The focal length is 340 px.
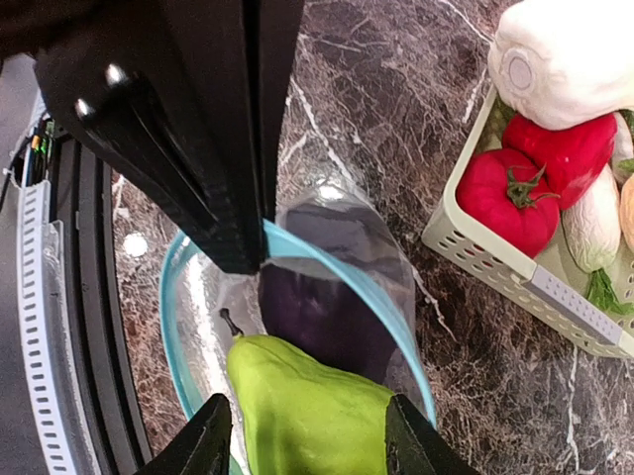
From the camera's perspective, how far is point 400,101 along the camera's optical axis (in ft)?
0.91

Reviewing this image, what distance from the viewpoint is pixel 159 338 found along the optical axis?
232mm

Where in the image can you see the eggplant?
(312, 301)

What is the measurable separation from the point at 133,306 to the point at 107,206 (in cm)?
9.5

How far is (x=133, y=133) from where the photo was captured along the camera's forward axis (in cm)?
8.2

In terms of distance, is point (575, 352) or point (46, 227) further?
point (46, 227)

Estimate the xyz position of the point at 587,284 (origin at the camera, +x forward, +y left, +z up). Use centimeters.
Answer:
(21.4, -23.3, -3.9)

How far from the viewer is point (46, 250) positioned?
0.25 m

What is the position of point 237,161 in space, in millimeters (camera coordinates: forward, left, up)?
(70, 15, 16)

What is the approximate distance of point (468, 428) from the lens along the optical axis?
7.95 inches

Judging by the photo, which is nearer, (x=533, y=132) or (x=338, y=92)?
(x=533, y=132)

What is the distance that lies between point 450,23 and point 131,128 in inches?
14.67

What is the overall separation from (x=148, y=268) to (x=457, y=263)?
0.23 meters

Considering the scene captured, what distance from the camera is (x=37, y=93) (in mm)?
316

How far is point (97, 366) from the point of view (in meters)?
0.23

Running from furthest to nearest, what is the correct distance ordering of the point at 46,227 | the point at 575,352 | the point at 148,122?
the point at 46,227 > the point at 575,352 > the point at 148,122

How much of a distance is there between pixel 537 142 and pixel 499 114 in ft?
0.15

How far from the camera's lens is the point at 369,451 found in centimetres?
9.6
